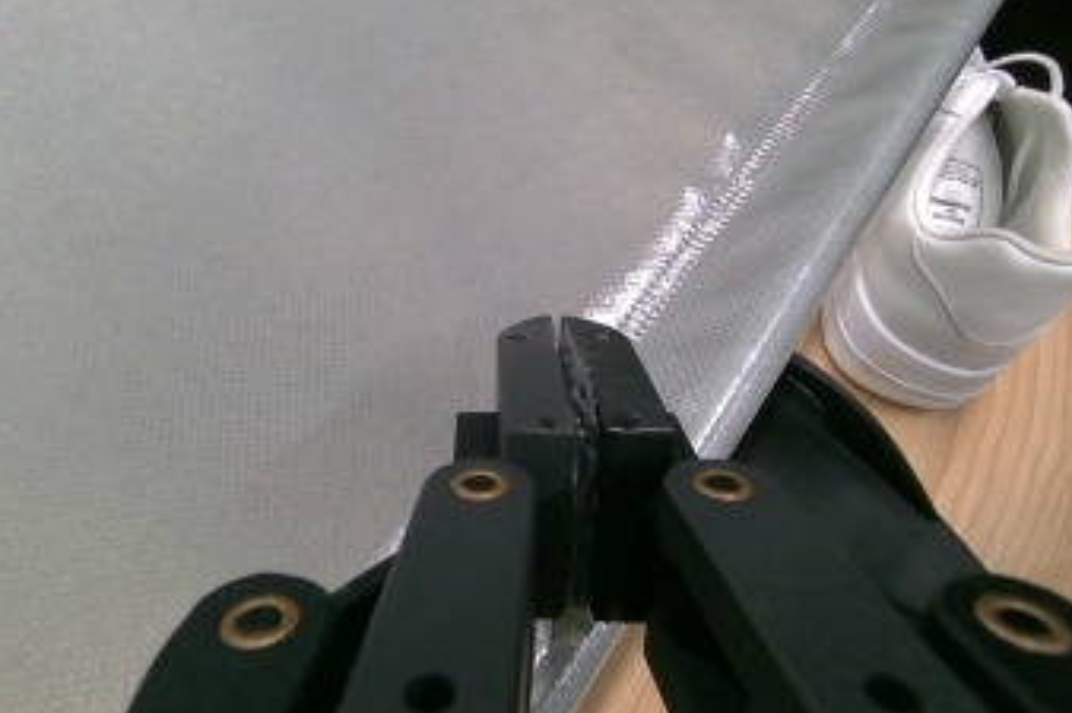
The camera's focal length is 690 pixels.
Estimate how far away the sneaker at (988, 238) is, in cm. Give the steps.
True size ≈ 14.8 cm
Opposite edges: (890, 399), (1067, 110)
Apparent size = √((1067 - 890)² + (399 - 110)²) = 339 px
Distance from the camera = focal length × true size / apparent size = 690 × 14.8 / 339 = 30.1 cm
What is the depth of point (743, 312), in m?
0.113
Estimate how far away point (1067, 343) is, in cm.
38.0
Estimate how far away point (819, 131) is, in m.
0.151
